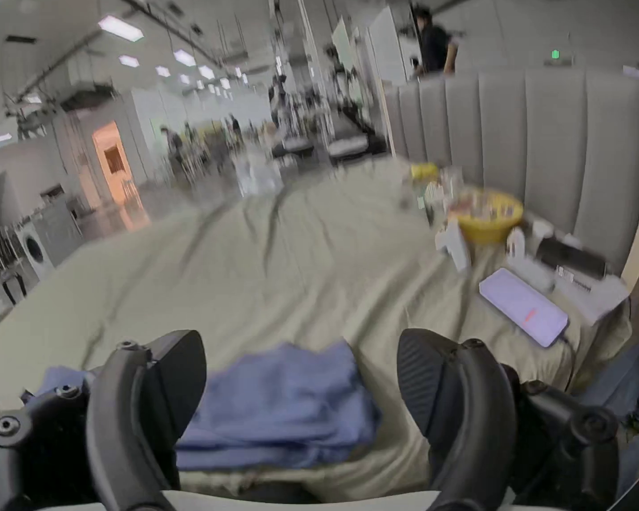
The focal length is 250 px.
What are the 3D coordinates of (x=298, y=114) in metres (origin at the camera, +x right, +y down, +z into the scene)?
(-0.342, -2.420, 3.875)

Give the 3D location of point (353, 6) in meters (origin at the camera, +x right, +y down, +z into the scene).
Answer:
(1.009, -6.162, 4.153)

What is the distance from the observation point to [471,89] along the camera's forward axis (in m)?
0.519

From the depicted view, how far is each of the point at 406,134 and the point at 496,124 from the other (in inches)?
20.65

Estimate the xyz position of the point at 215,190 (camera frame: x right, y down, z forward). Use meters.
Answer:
(-1.744, -1.067, 3.869)

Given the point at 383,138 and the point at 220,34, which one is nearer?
the point at 383,138

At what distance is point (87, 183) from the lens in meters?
5.042

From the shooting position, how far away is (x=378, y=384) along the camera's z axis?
301 mm

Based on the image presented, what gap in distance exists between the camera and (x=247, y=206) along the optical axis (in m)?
0.986

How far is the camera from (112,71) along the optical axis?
424.9 centimetres

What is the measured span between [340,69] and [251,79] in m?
5.185

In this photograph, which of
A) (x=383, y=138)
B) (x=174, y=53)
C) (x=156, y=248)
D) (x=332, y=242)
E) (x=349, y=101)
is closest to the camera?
(x=332, y=242)

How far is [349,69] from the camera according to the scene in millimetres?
2315

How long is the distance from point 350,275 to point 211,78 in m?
7.888

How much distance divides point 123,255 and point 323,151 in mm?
3880

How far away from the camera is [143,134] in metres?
5.442

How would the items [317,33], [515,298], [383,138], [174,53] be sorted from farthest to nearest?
[174,53] → [317,33] → [383,138] → [515,298]

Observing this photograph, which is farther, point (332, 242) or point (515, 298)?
point (332, 242)

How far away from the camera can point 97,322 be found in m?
0.477

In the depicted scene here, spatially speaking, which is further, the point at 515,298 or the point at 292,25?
the point at 292,25

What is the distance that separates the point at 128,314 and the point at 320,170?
3.141 m

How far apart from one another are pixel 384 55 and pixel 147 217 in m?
4.268

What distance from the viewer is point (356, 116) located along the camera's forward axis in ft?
8.804
